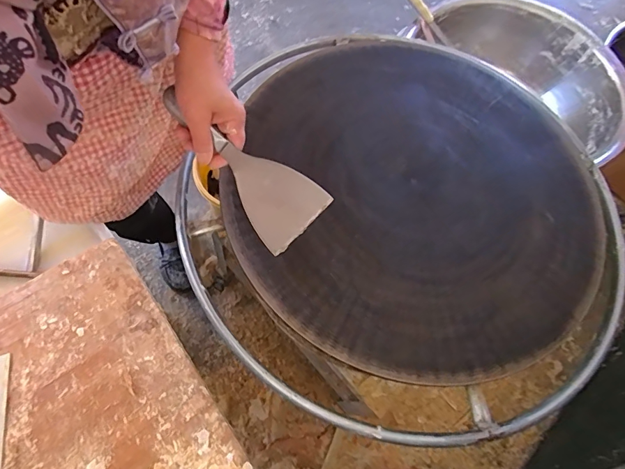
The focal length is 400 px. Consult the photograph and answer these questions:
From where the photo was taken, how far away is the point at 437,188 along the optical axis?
0.630m

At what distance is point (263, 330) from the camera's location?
106.4cm

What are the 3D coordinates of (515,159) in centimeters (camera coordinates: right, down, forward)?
(32.4, -12.0, 66.6)

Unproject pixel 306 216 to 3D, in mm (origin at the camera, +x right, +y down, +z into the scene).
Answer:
(-7, -20, 445)

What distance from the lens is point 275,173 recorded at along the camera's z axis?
444mm

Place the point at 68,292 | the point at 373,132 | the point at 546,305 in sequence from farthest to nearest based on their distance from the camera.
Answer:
the point at 373,132 → the point at 546,305 → the point at 68,292

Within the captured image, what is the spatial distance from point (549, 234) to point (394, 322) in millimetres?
270

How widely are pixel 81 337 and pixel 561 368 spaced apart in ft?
3.803

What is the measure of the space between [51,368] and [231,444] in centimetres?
24.2

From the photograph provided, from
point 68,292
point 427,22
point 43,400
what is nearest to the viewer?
point 43,400

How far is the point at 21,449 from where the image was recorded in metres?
0.435

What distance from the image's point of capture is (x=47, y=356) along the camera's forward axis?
47.6cm

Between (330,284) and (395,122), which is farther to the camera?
(395,122)

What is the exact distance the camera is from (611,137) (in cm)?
92.9

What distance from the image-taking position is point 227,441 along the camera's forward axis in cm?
46.7

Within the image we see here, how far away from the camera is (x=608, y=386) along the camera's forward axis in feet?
3.340

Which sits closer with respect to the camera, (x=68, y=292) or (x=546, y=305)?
(x=68, y=292)

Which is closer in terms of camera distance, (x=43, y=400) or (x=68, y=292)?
(x=43, y=400)

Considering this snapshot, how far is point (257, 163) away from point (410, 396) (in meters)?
0.836

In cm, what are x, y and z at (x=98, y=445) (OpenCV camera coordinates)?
(-25.1, 24.7, 44.8)

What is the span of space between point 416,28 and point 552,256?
2.419 ft

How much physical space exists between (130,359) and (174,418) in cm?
9.2

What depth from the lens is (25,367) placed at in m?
0.467
